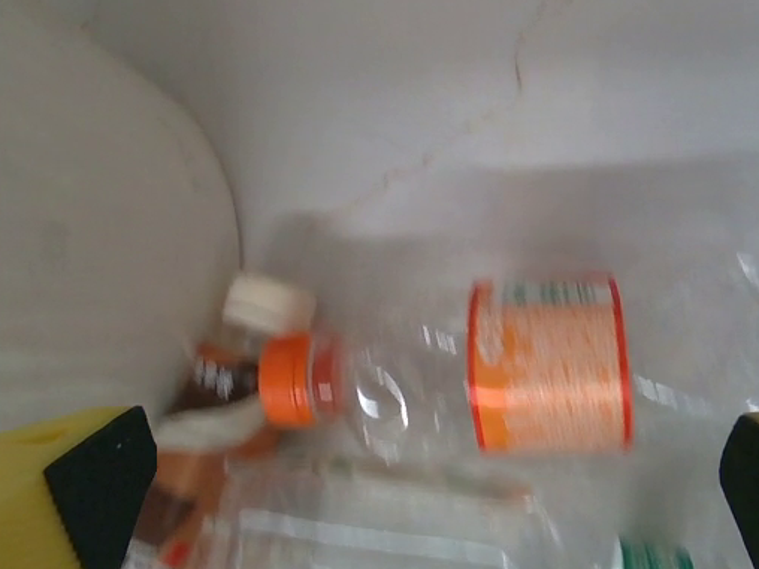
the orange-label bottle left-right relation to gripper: Right
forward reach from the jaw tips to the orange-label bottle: 5.1cm
